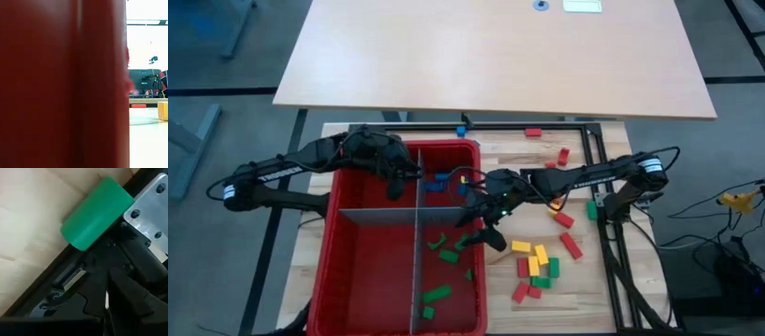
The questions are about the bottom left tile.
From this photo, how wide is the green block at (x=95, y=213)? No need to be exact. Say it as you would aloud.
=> three centimetres
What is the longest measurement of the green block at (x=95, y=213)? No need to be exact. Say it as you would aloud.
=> six centimetres
